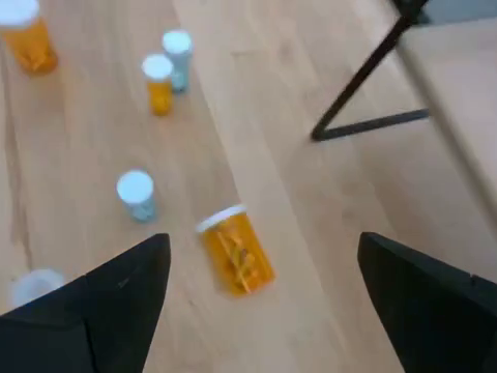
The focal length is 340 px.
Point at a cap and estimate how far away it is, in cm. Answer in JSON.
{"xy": [178, 45], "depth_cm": 30.2}
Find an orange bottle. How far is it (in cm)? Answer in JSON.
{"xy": [12, 15], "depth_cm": 28.1}
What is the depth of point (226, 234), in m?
0.286
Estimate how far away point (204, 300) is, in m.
0.284
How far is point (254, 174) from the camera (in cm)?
33.5
